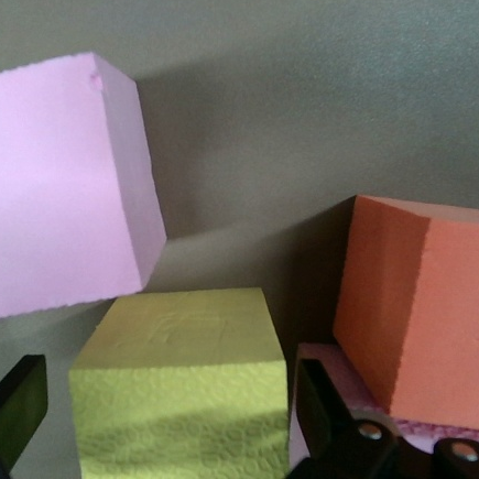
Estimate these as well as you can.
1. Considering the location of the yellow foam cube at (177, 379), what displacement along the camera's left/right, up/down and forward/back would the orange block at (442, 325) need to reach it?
left 7.3 centimetres, down 1.4 centimetres, back 0.1 centimetres
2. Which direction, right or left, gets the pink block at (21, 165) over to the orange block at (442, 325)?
right
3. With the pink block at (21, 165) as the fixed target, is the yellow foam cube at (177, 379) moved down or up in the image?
up
